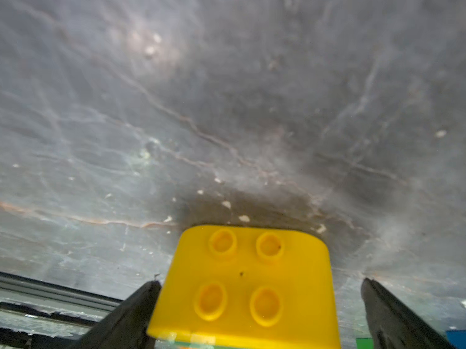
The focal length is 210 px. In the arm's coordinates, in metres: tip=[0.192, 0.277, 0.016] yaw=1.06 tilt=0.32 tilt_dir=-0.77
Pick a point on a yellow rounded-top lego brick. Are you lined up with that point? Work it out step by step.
Yellow rounded-top lego brick: pixel (247, 294)
Where the gripper would land: (266, 267)
Offset right in the image ≈ -0.004 m
Offset up in the image ≈ 0.034 m (as if seen from straight overhead; perspective puts the point's pixel below the landing spot)
Image right, in the arm's axes = (cos(yaw), sin(yaw)) = (cos(1.06), sin(1.06)) = (0.489, 0.872)
Image up, in the arm's axes = (-sin(yaw), cos(yaw)) = (-0.872, 0.489)
Move = offset right × image right + offset up × image up = -0.004 × (0.489, 0.872) + 0.034 × (-0.872, 0.489) = (-0.032, 0.013) m
New position = tip + move = (0.192, 0.277) + (-0.032, 0.013) = (0.160, 0.290) m
Length of the move = √((-0.032)² + 0.013²) = 0.035 m
Lined up (within 0.02 m)? 0.035 ≥ 0.02, so no
